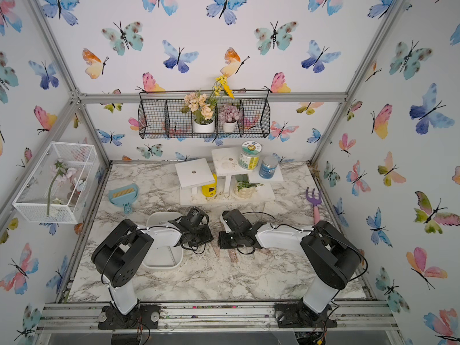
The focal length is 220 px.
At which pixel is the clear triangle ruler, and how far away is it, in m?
(258, 210), 1.041 m
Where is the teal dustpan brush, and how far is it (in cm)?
(124, 195), 107.3 cm
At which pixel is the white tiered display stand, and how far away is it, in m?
(223, 181), 1.030 m
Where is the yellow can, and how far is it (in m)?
(209, 190), 1.021 m
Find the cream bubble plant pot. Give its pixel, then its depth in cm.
(245, 190), 100.2 cm
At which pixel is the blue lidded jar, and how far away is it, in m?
(269, 164), 0.894 m
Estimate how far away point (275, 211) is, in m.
1.04
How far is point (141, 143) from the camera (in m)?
1.19
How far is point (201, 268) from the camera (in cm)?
86.5
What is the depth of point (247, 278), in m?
0.84
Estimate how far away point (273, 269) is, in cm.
86.4
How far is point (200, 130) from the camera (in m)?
0.94
